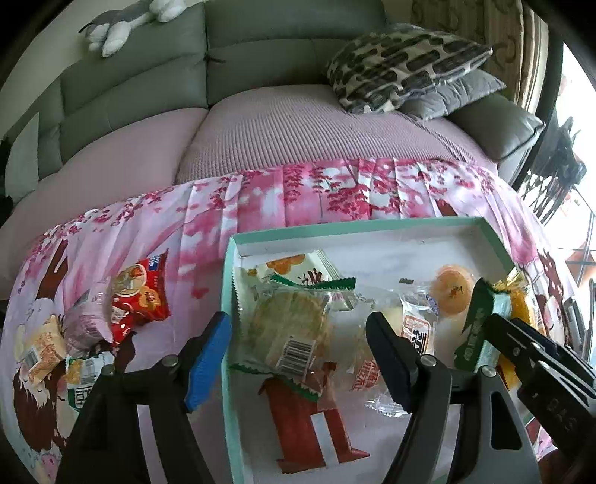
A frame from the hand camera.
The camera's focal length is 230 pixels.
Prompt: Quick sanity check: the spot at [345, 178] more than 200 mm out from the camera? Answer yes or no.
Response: Yes

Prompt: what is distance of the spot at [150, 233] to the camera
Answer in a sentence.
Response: Its depth is about 233 mm.

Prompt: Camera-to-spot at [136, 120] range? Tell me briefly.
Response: 584 mm or so.

